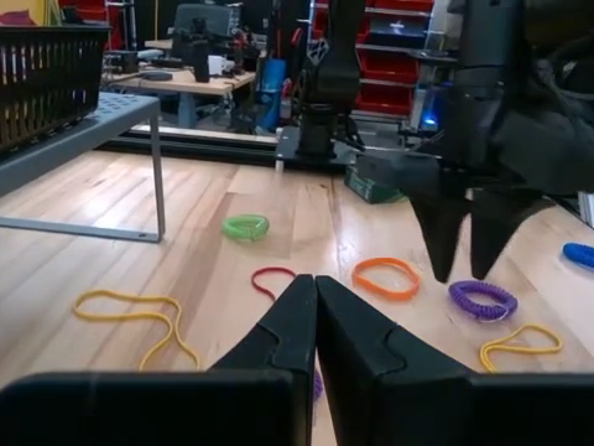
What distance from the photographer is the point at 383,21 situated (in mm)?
3759

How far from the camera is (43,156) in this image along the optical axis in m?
0.193

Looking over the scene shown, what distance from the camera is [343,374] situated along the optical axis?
0.076m

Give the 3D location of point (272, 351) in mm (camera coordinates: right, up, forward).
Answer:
(-4, -21, 65)

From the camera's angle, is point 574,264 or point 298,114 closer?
point 574,264

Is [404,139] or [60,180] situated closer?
[60,180]

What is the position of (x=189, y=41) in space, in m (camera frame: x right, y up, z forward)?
(-0.580, 0.978, 2.140)

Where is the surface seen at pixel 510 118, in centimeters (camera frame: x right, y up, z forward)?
(13.9, 6.8, 26.7)

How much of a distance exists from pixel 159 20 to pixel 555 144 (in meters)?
3.814

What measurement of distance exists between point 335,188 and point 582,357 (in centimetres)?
34.1

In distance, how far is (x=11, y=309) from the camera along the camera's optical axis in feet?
0.927

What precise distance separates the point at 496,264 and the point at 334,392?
0.383 m

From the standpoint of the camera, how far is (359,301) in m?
0.087

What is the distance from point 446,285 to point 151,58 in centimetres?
228.4

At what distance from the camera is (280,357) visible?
63mm

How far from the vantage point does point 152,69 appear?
1.985 m

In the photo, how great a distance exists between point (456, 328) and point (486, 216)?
0.303ft

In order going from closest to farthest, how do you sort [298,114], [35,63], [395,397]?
1. [395,397]
2. [35,63]
3. [298,114]

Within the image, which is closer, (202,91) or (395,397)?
(395,397)

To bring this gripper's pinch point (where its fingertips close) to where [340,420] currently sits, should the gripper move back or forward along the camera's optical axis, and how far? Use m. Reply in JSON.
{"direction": "back", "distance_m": 0.029}

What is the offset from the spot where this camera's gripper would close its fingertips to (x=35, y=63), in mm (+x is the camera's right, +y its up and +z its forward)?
(-124, 92, 66)

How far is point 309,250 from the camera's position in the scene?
1.321ft

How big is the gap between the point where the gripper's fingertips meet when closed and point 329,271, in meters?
0.263

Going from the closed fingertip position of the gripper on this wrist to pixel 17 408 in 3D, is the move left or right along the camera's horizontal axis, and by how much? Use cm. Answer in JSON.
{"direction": "left", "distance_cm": 3.0}

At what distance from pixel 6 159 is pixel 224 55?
7.634ft

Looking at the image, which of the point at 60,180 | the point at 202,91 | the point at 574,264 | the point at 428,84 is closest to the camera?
the point at 574,264

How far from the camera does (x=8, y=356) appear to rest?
24.4 centimetres
